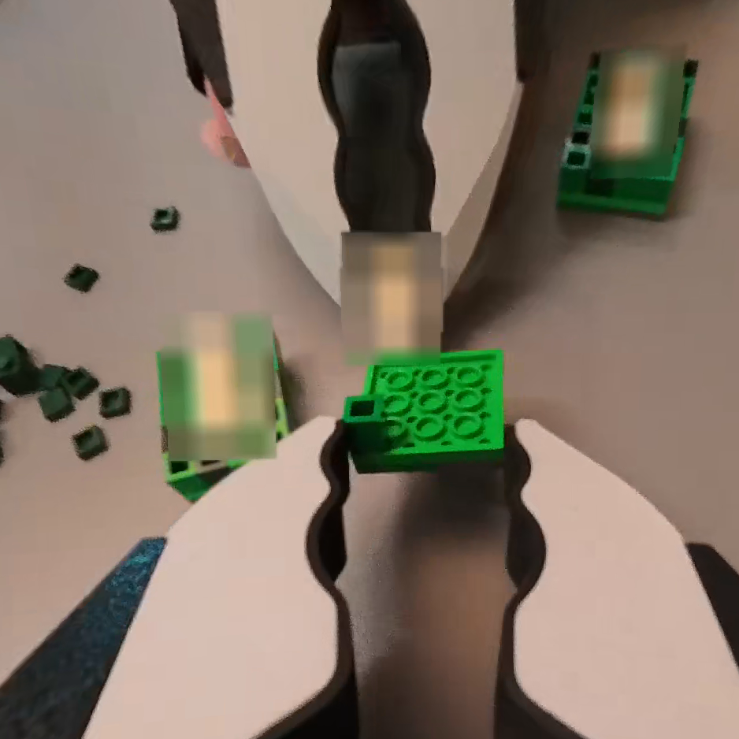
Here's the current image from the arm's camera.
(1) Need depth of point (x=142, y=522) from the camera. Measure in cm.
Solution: 17.1
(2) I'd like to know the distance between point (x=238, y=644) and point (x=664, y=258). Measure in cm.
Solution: 16.8
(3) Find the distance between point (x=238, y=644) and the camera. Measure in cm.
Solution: 7.3
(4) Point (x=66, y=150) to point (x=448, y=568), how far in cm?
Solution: 21.6
